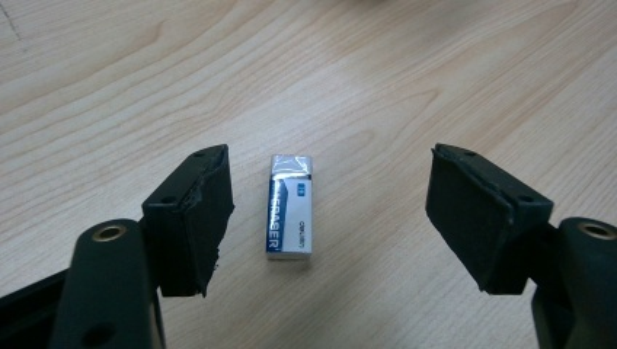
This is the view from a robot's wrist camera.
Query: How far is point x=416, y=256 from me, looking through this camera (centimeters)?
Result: 13.1 cm
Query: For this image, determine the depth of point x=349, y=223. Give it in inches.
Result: 5.4 in
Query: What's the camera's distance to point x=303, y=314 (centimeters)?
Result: 11.9 cm
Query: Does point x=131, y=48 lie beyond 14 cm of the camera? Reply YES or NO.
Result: YES
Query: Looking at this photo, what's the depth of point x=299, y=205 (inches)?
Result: 5.0 in
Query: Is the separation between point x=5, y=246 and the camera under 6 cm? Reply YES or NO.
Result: NO
